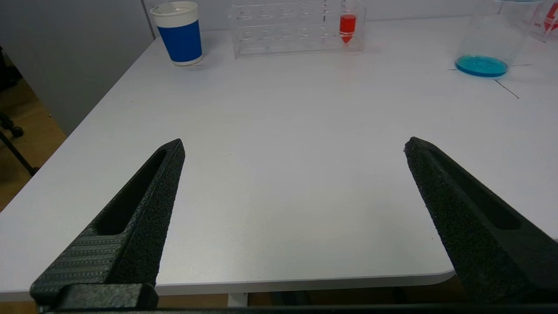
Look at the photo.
**Which is closest to the camera between point (x=74, y=137) and point (x=21, y=291)?
Options: point (x=21, y=291) | point (x=74, y=137)**
point (x=21, y=291)

**Determine whether point (x=549, y=138) is positioned farther from the camera than point (x=188, y=31).
Options: No | Yes**
No

**distance camera point (x=224, y=230)
Options: 74.5 centimeters | 24.5 centimeters | 35.5 centimeters | 51.4 centimeters**
24.5 centimeters

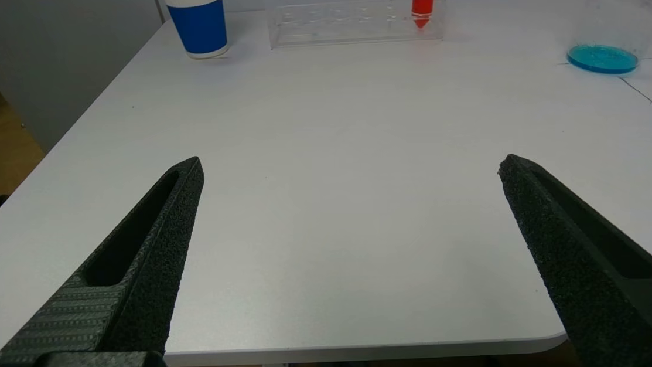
**Which is closest to the camera between point (x=580, y=268) and point (x=246, y=193)?
Options: point (x=580, y=268) | point (x=246, y=193)**
point (x=580, y=268)

**Determine whether point (x=209, y=30) is positioned farther from the camera than point (x=0, y=189).
Options: Yes | No**
No

**distance camera point (x=580, y=245)
Options: 8.2 centimeters | 17.9 centimeters**
8.2 centimeters

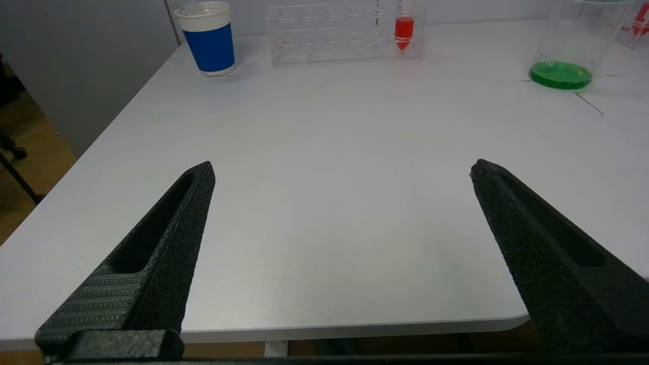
**Which is closest to the camera between point (x=442, y=68) and point (x=344, y=130)?
Options: point (x=442, y=68) | point (x=344, y=130)**
point (x=344, y=130)

**Determine whether point (x=385, y=195) is positioned farther from the camera than point (x=494, y=114).
Options: Yes | No**
No

**distance camera point (x=583, y=296)
Options: 6.7 centimeters | 52.5 centimeters | 13.4 centimeters | 26.5 centimeters**
6.7 centimeters

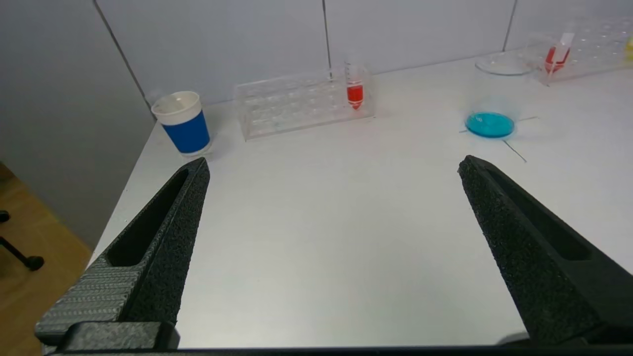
**Which is closest to the camera between point (x=444, y=68) and point (x=293, y=342)?
Options: point (x=293, y=342) | point (x=444, y=68)**
point (x=293, y=342)

**Determine whether point (x=167, y=68) is positioned farther from the camera than point (x=27, y=267).
Options: Yes | No**
No

**distance camera point (x=613, y=252)
Options: 152.2 centimeters | 69.5 centimeters | 31.8 centimeters**
31.8 centimeters

